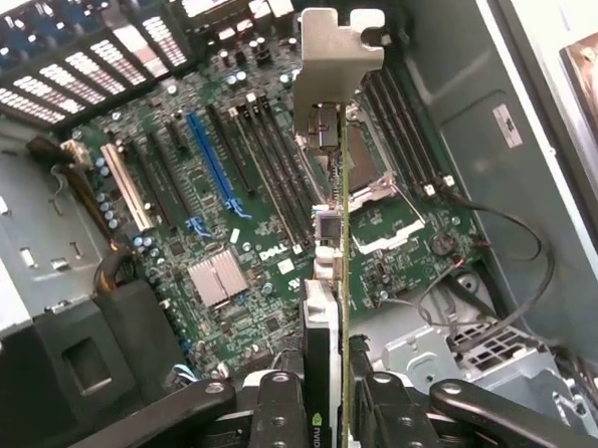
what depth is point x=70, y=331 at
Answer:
0.245m
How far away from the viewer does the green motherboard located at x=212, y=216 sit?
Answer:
0.380m
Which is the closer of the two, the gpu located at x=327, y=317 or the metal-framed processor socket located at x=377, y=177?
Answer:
The gpu
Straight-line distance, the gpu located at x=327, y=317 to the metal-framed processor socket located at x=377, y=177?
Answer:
0.270m
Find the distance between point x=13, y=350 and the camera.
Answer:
0.231m
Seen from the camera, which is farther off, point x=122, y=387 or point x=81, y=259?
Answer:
Point x=81, y=259
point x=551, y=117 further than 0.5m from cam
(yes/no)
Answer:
No
